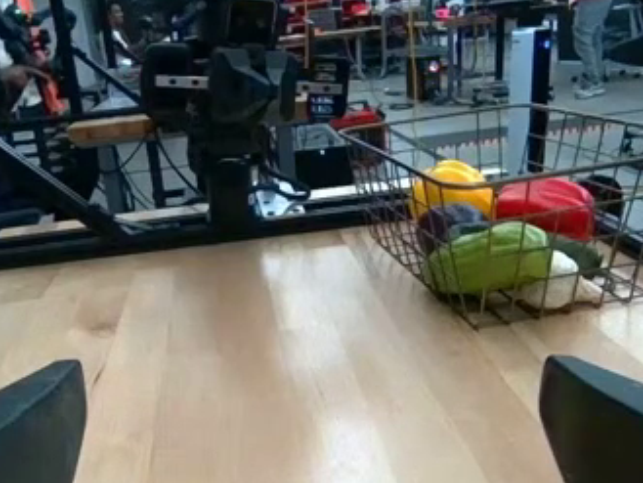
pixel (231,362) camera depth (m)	0.491
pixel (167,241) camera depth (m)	0.779
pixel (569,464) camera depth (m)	0.101
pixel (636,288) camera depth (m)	0.567
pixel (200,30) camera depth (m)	0.607
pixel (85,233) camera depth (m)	0.817
